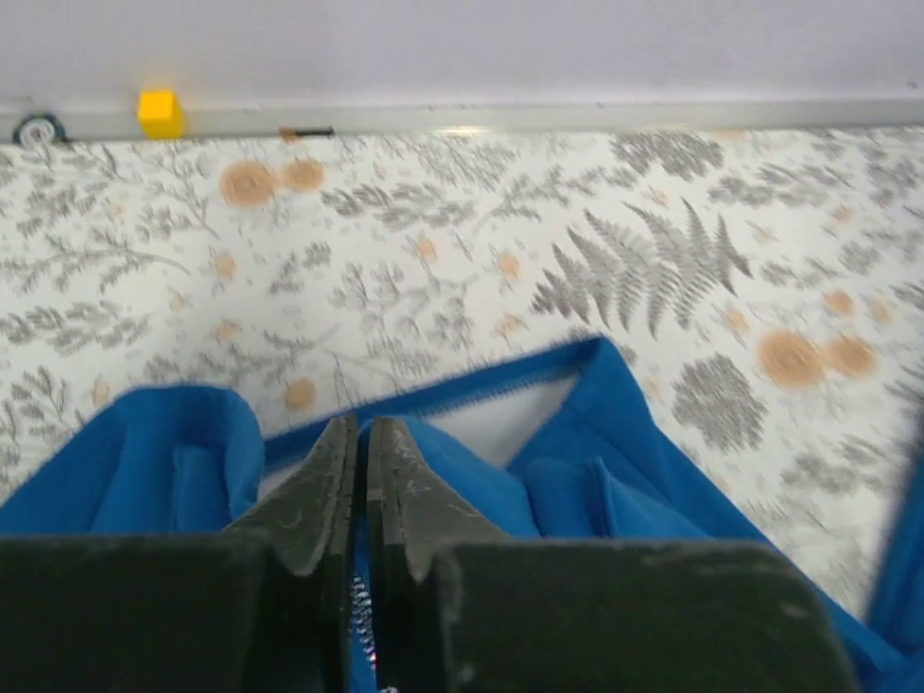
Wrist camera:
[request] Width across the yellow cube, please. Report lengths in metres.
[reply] 0.033
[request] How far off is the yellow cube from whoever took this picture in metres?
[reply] 0.460
